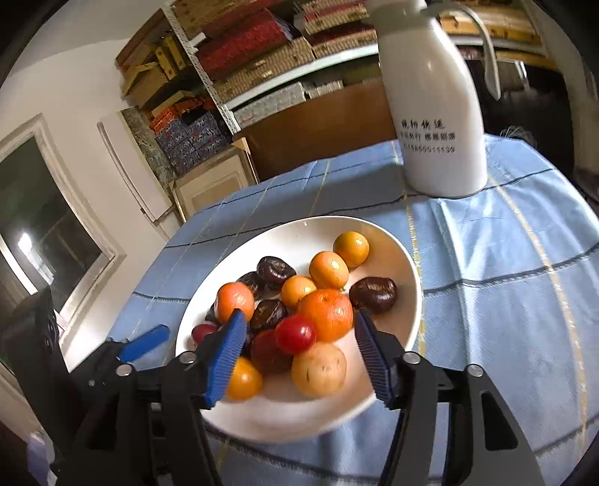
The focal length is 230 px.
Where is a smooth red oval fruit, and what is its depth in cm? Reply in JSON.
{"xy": [294, 333], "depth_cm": 15.1}
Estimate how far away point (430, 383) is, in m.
0.058
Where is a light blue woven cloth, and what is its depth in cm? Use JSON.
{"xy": [491, 243], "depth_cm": 18.7}
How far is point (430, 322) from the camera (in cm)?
16.9
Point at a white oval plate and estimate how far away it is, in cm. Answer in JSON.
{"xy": [279, 415], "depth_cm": 14.9}
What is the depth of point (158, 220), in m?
1.314
